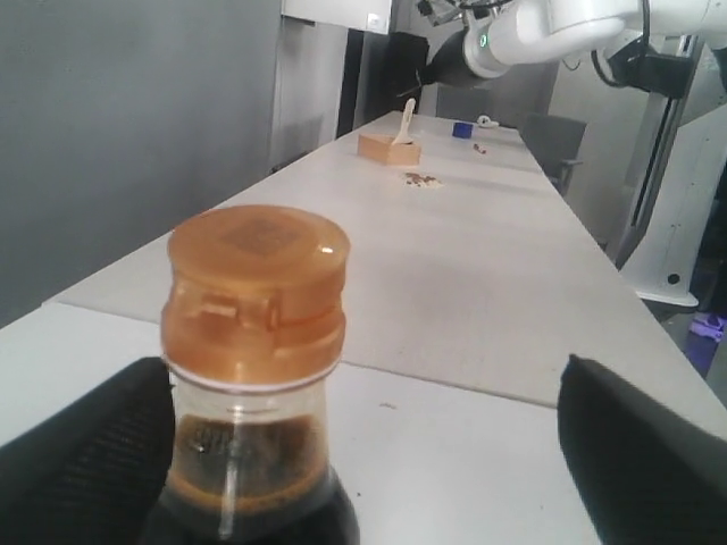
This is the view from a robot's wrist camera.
> The cap at [256, 284] is the target. How far do I shift sideways and vertically to align?
Left by 2.2 cm and up by 2.8 cm
